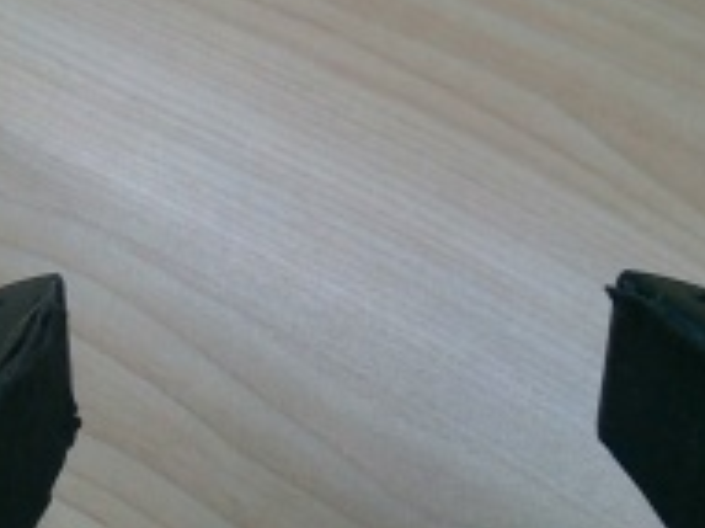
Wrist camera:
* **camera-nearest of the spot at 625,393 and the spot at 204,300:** the spot at 625,393
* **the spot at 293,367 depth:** 18.4 centimetres
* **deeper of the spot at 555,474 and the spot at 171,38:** the spot at 171,38
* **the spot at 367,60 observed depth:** 22.5 centimetres
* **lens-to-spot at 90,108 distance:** 21.4 centimetres
